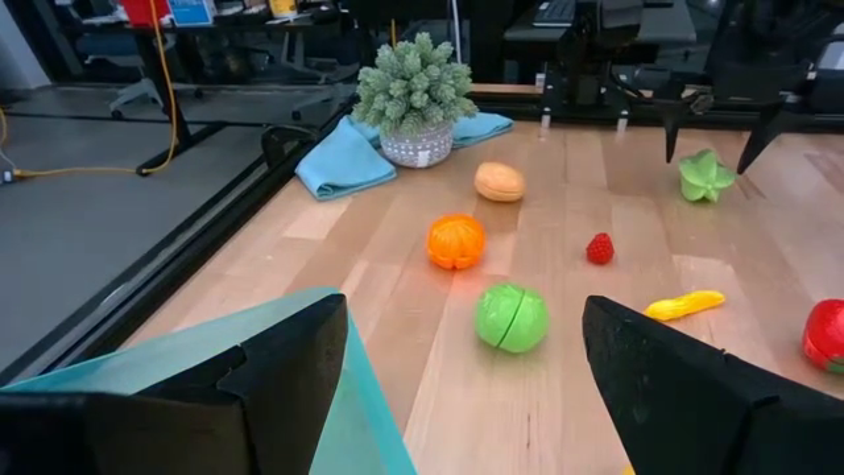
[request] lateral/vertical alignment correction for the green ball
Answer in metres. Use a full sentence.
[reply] Aiming the tool tip at the green ball without moving forward requires 0.046m to the right and 0.090m down.
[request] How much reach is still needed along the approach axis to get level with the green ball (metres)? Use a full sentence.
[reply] The remaining forward travel before the fingers are even with the green ball is 0.155m.
